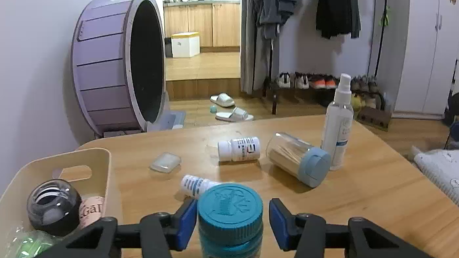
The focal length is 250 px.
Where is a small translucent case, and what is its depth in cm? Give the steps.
Position in the image: (166, 162)
Endpoints: (157, 171), (174, 154)
Span in the image = √((174 − 157)² + (171 − 154)²) = 24 px
Real span ≈ 3.5 cm
Distance = focal length × real span / span in the image = 250 × 3.5 / 24 = 36.5 cm
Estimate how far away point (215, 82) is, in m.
2.076
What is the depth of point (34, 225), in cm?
18.5
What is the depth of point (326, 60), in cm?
194.3
